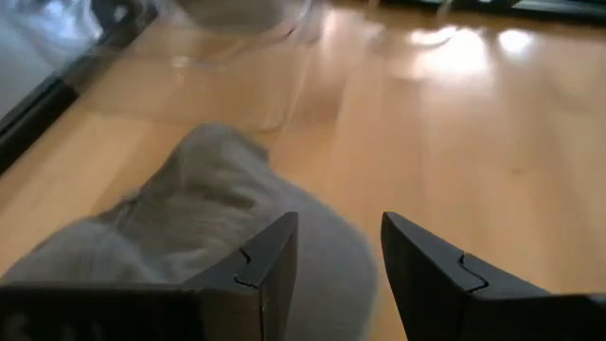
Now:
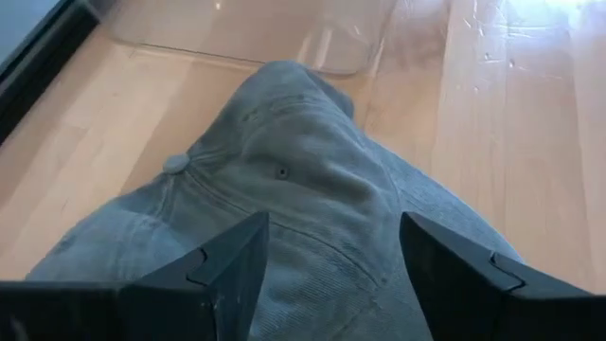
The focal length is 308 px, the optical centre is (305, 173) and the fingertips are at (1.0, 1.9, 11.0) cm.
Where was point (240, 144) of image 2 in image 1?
[181, 180]
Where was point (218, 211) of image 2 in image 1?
[163, 228]
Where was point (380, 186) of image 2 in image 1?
[282, 207]
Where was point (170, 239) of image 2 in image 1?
[127, 247]
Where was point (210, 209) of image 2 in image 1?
[156, 226]
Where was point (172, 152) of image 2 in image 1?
[130, 186]
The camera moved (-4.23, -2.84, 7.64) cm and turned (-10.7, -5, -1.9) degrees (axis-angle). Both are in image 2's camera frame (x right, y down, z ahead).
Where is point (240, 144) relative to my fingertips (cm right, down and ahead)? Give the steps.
In image 1: (181, 180)
Lens distortion: small, but there's too little parallax to triangulate reliably
Depth by eye ≈ 17.6 cm
Right of the camera = (x - centre x) × depth / focal length = (240 - 305) × 17.6 / 308 = -3.7 cm
Down from the camera = (y - centre y) × depth / focal length = (144 - 173) × 17.6 / 308 = -1.7 cm
From the fingertips = (right, down, depth) - fingertips = (-3.7, -1.7, 17.6) - (1.0, 1.9, 11.0) = (-4.7, -3.6, 6.6) cm
Between the fingers? no
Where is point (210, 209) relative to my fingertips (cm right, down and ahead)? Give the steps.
In image 1: (156, 226)
Lens distortion: small
With the camera's turn undone = (156, 226) rotated by (10.7, 5, 1.9) degrees = (189, 163)
Parallax in y = 163 - 209 = -46 px
Pixels from centre = 163 - 173 = -10 px
Depth = (focal length × move down - pixels from centre × move ahead) / parallax = (308 × (-2.84) - (-10) × 7.64) / (-46) = (-874.72 - (-76.4)) / (-46) = -798.32 / (-46) = 17.4 cm
Right of the camera = (x - centre x) × depth / focal length = (210 - 305) × 17.4 / 308 = -5.4 cm
Down from the camera = (y - centre y) × depth / focal length = (209 - 173) × 17.4 / 308 = 2.0 cm
From the fingertips = (right, down, depth) - fingertips = (-5.4, 2.0, 17.4) - (1.0, 1.9, 11.0) = (-6.4, 0.1, 6.4) cm
Between the fingers? no
